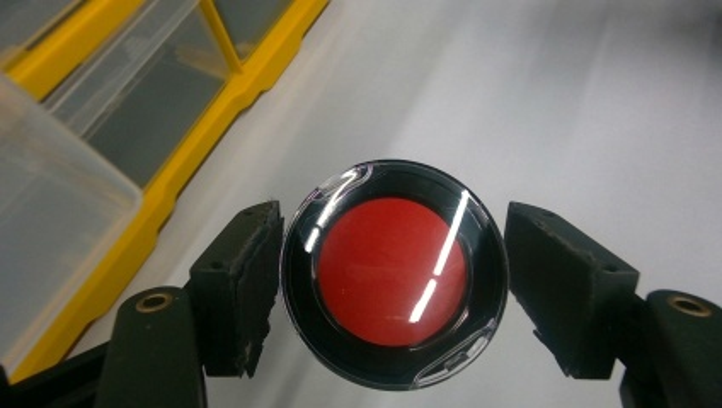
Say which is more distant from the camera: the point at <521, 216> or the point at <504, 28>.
The point at <504, 28>
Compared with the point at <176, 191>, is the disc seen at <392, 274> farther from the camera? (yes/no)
No
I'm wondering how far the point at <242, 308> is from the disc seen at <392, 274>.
Approx. 0.032 m
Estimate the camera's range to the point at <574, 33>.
Approx. 0.301 m
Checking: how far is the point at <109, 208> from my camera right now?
Approx. 0.213 m
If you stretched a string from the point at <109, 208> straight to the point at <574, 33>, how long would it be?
Approx. 0.363 m
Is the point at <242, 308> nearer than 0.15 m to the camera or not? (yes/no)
Yes
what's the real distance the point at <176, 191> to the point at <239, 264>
Approx. 0.203 m
